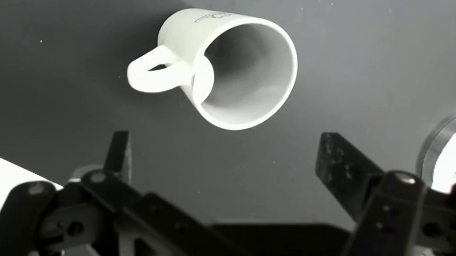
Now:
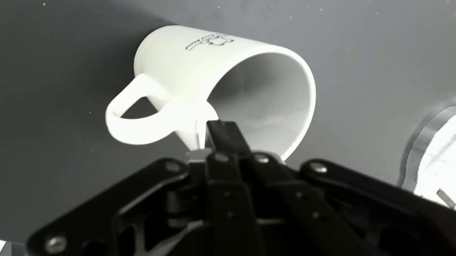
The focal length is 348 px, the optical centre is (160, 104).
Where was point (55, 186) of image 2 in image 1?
[87, 136]
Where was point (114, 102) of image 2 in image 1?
[134, 62]
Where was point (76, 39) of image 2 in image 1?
[112, 15]
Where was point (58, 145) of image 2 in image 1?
[91, 102]
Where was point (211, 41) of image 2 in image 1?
[214, 16]
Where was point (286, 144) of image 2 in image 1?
[268, 108]
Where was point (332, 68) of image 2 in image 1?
[343, 59]
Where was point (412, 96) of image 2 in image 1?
[428, 95]
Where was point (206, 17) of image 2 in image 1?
[223, 4]
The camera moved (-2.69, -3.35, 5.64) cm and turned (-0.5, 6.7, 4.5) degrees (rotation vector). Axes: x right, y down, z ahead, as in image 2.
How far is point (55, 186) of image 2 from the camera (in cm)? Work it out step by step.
Same point in image 1: (87, 136)
Lens distortion: small
Corrected for the turn = (87, 136) rotated by (0.5, -6.7, -4.5) degrees = (46, 141)
Disparity in y = 141 − 186 = -45 px
Pixels from centre = 141 − 104 = 37 px
Depth = (focal length × move down − pixels from centre × move ahead) ÷ disparity = (348 × (-3.35) − 37 × 5.64) ÷ (-45) = (-1165.8 − 208.68) ÷ (-45) = -1374.48 ÷ (-45) = 30.5 cm
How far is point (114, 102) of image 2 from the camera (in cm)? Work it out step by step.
Same point in image 1: (134, 62)
Lens distortion: small
Corrected for the turn = (134, 62) rotated by (0.5, -6.7, -4.5) degrees = (89, 62)
Disparity in y = 62 − 102 = -40 px
Pixels from centre = 62 − 104 = -42 px
Depth = (focal length × move down − pixels from centre × move ahead) ÷ disparity = (348 × (-3.35) − (-42) × 5.64) ÷ (-40) = (-1165.8 − (-236.88)) ÷ (-40) = -928.92 ÷ (-40) = 23.2 cm
